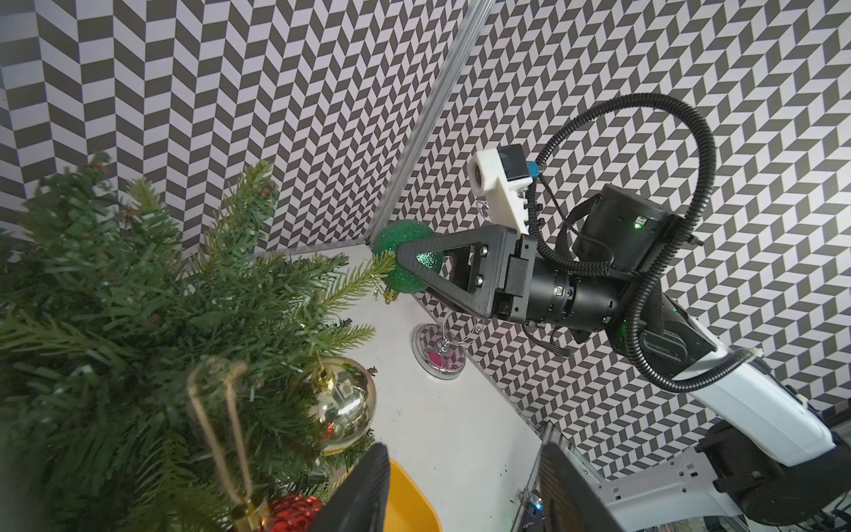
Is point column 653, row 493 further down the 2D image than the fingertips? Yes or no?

yes

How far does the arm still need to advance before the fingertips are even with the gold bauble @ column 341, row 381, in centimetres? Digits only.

6.9

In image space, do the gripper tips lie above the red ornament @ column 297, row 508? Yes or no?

yes

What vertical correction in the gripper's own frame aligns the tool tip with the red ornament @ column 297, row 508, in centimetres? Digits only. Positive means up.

-5.5

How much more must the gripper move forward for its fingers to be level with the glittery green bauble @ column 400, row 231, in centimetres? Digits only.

15.8

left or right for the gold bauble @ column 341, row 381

left

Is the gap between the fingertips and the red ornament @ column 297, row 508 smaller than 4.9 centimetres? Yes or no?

no

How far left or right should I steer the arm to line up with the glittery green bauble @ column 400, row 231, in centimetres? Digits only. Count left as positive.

+3.2

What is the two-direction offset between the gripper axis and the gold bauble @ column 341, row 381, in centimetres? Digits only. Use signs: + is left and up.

+6.0, -4.2

